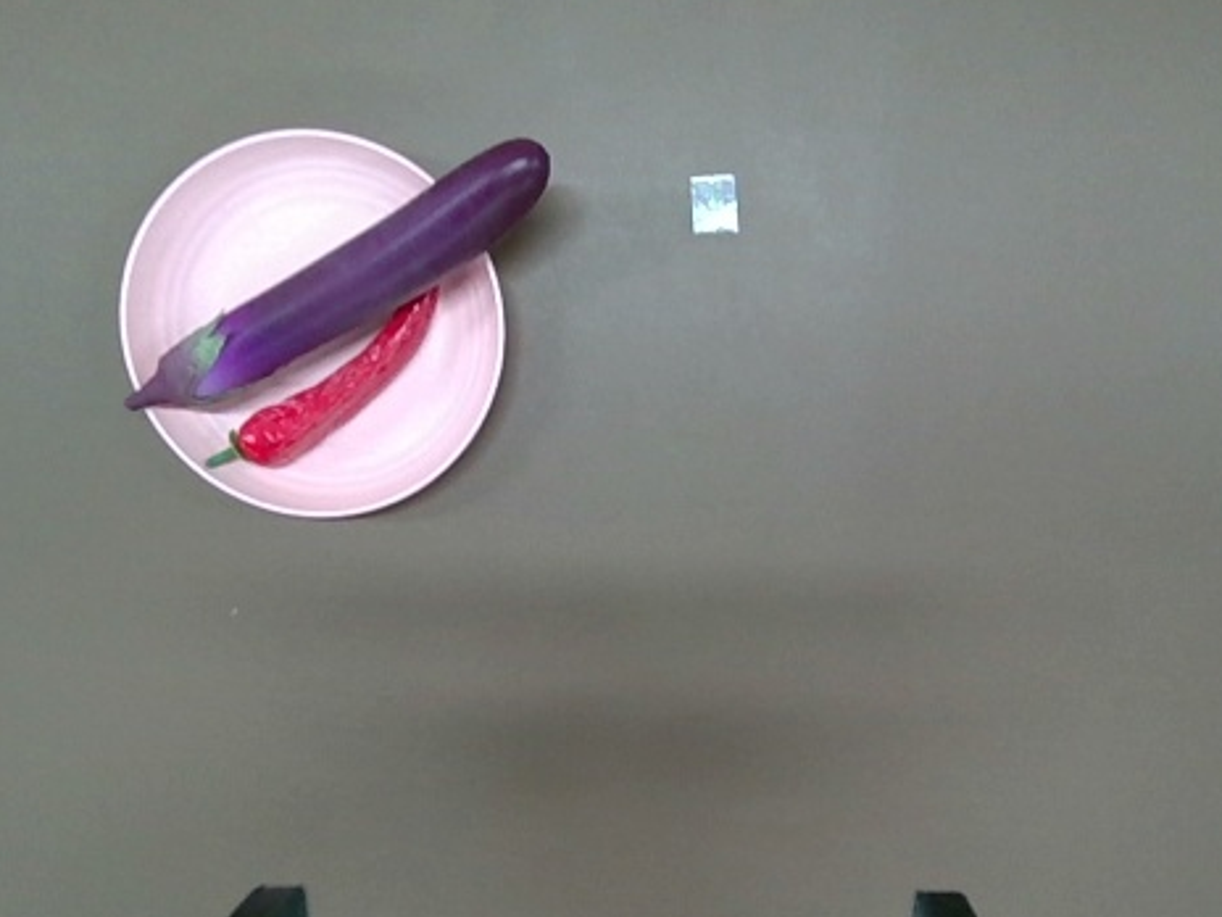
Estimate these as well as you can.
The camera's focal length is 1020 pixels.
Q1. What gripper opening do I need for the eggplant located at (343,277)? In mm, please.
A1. 38 millimetres

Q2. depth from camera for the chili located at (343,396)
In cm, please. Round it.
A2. 54 centimetres

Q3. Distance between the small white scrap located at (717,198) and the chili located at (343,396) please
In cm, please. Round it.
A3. 23 centimetres

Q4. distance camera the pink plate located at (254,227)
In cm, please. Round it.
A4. 54 centimetres

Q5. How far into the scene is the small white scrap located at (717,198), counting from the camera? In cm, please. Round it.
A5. 55 centimetres

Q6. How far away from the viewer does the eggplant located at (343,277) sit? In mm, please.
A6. 494 millimetres

